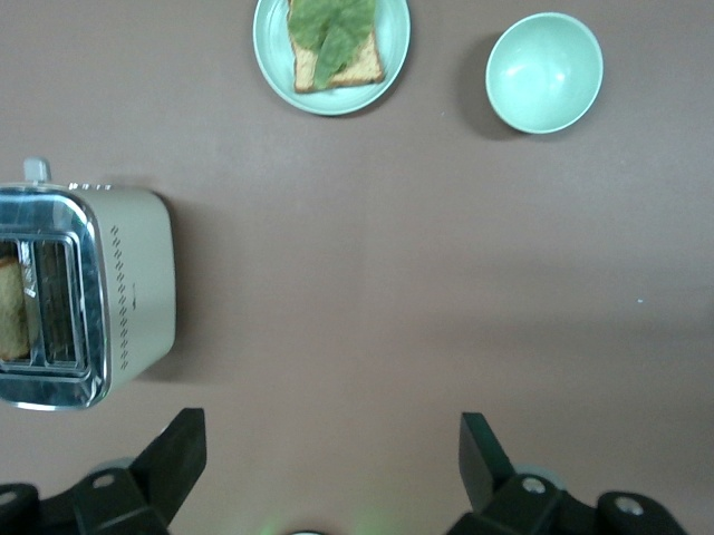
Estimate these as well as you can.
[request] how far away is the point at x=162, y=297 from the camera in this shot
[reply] Looks like 58.0 centimeters.
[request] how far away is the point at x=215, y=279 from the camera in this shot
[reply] Looks like 63.1 centimeters.
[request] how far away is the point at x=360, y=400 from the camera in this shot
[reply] Looks like 65.1 centimeters.
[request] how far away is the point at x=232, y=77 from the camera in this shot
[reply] Looks like 58.0 centimeters.
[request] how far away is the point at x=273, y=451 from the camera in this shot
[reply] Looks like 67.4 centimeters.
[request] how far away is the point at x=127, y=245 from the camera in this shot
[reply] Looks like 50.0 centimeters.
